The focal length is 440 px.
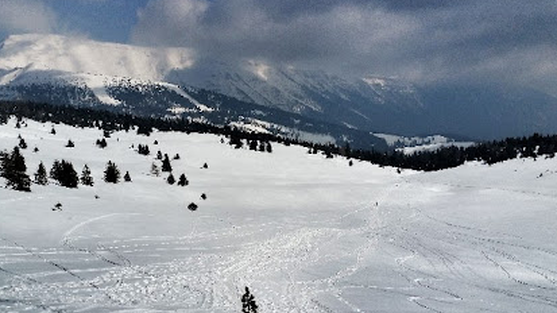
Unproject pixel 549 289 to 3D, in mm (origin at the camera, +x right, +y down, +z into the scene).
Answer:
(15209, 7517, 25050)

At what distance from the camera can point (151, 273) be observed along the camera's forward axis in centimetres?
2627

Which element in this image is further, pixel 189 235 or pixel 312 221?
pixel 312 221

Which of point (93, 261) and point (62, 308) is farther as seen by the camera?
point (93, 261)

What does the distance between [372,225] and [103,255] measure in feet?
111

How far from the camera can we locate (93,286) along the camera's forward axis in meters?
21.6

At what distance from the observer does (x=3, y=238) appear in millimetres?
33848

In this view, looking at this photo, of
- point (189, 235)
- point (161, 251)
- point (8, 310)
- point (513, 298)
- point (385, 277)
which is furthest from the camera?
point (189, 235)

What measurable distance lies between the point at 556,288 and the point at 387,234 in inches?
909

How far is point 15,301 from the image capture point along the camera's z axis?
17093 mm

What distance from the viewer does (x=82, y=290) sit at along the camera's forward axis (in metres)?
20.5

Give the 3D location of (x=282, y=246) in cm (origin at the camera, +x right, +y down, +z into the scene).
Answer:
(34, 812, 3938)

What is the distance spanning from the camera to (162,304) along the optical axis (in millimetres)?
19025

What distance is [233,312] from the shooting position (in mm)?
18883

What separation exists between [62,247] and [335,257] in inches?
829

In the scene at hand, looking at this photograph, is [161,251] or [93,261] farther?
[161,251]

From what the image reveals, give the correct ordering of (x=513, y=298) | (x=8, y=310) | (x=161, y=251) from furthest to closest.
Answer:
(x=161, y=251), (x=513, y=298), (x=8, y=310)

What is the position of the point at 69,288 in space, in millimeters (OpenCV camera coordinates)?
(-10136, 6400, 20837)

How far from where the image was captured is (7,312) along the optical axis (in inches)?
596

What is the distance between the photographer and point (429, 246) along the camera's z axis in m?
40.1

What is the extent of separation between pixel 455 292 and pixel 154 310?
16.5 m

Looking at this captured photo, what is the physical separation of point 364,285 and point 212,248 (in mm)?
14782

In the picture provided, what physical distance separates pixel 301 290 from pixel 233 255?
418 inches
